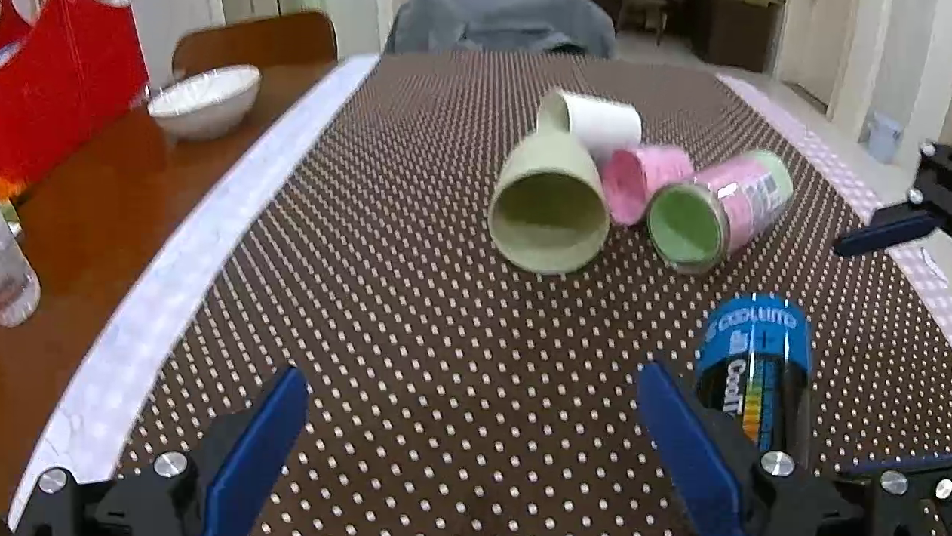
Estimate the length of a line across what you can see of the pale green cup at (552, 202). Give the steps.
Actual size: about 8.0 cm
Opposite edges: (494, 188), (608, 217)
Size in pixels = sqrt((608 - 494)^2 + (217 - 188)^2) = 118 px
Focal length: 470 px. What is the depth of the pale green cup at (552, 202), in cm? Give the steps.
Distance = focal length * actual size / size in pixels = 470 * 8.0 / 118 = 31.9 cm
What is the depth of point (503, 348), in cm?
26.8
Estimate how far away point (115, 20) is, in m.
0.618
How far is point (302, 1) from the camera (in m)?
2.024
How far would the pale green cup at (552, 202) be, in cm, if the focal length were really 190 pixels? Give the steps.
Distance = focal length * actual size / size in pixels = 190 * 8.0 / 118 = 12.9 cm
